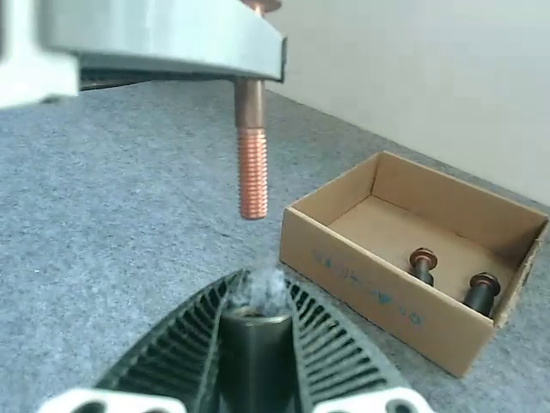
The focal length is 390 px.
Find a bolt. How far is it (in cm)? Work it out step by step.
Pixel: (423, 260)
Opposite edges: (410, 263), (434, 267)
Span in pixels = √((434 − 410)² + (267 − 263)²) = 24 px
Real span ≈ 1.8 cm
Distance = focal length × real span / span in pixels = 390 × 1.8 / 24 = 29.2 cm
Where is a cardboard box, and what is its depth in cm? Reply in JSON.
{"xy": [465, 219], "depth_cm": 34.2}
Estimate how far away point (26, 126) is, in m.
0.475
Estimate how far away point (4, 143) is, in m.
0.435
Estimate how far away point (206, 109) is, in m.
0.566
